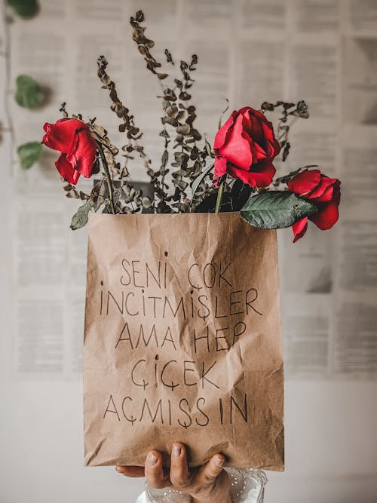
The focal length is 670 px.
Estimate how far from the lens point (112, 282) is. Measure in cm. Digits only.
60.5

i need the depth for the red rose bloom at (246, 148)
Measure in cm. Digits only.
55.1

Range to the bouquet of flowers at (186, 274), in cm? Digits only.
59.9

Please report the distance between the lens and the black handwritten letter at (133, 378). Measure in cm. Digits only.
60.3

